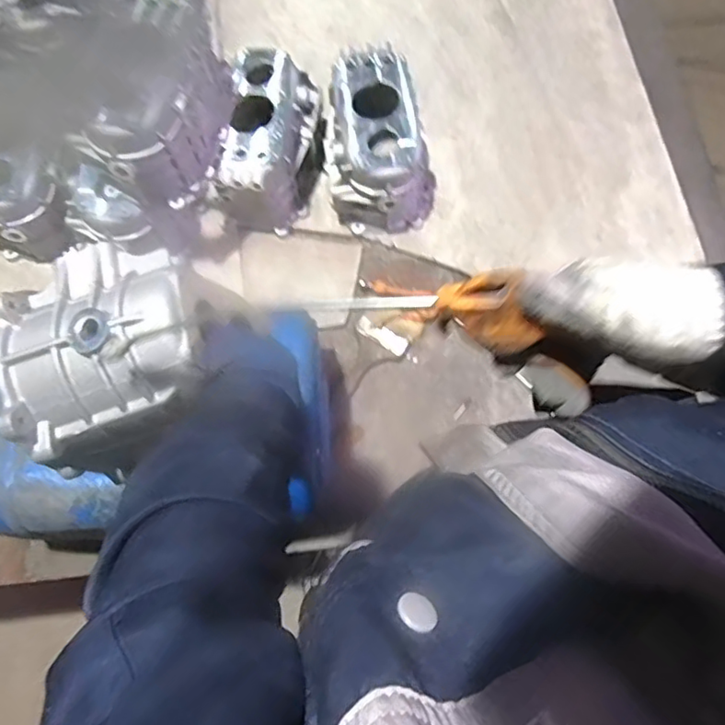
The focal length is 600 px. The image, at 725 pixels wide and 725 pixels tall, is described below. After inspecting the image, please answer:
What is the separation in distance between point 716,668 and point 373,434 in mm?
805

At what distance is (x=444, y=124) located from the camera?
44.16 inches

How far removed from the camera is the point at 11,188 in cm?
91.1

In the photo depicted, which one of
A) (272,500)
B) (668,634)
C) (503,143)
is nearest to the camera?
(668,634)

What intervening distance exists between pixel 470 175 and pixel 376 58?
25.8cm

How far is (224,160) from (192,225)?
154 millimetres

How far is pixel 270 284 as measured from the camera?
3.373 feet

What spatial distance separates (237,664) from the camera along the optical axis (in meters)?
0.22

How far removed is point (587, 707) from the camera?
0.15 m

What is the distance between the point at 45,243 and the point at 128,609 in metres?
0.93

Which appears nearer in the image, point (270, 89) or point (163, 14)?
point (163, 14)

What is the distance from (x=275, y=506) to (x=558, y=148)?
957mm

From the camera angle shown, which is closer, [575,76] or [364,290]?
[364,290]

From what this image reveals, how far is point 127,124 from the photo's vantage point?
2.545ft

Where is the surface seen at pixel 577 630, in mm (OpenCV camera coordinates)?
(61, 77, 171)

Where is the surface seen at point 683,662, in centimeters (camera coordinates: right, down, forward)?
(8.2, 7.7, 15.4)

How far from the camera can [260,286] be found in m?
1.03

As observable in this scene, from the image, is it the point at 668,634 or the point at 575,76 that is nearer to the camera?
the point at 668,634

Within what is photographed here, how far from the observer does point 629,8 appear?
127.2cm

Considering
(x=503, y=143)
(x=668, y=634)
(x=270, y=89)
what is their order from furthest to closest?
(x=503, y=143)
(x=270, y=89)
(x=668, y=634)

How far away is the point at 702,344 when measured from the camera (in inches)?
11.96

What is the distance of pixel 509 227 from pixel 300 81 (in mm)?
434

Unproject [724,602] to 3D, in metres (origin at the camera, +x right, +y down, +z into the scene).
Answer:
(0.088, 0.058, 0.145)
